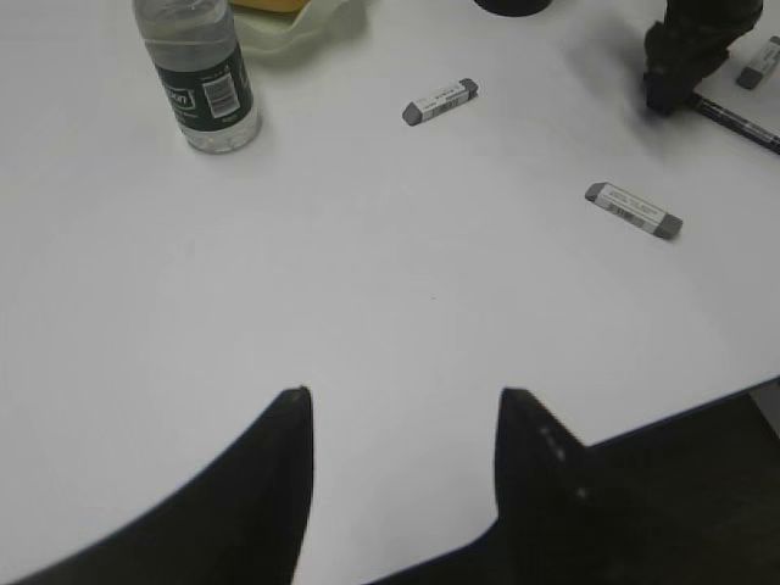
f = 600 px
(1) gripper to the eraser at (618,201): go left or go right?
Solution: right
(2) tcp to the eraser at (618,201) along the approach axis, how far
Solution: 31 centimeters
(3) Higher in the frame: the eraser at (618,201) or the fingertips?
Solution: the eraser at (618,201)
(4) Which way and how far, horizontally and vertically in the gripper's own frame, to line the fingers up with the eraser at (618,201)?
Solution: 15 centimeters to the right and 3 centimeters down
